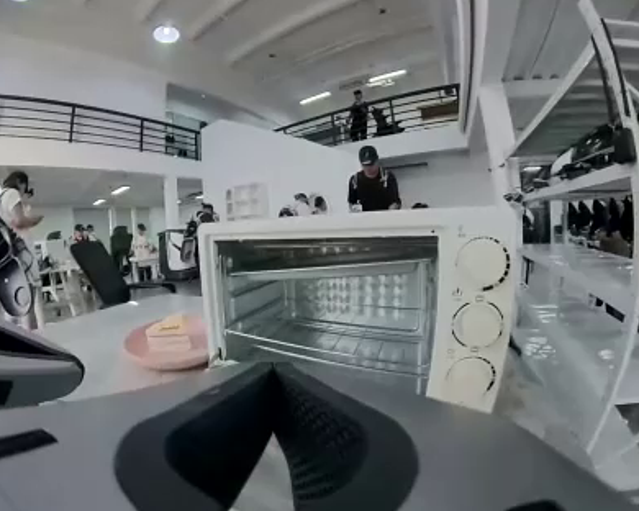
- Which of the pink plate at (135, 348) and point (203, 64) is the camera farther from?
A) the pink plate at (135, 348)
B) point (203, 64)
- B
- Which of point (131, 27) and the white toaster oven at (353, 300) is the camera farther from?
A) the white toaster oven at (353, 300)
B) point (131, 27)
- B
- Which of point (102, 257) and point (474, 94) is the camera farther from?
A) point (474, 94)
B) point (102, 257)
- A
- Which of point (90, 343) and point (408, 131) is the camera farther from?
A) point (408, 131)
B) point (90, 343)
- A
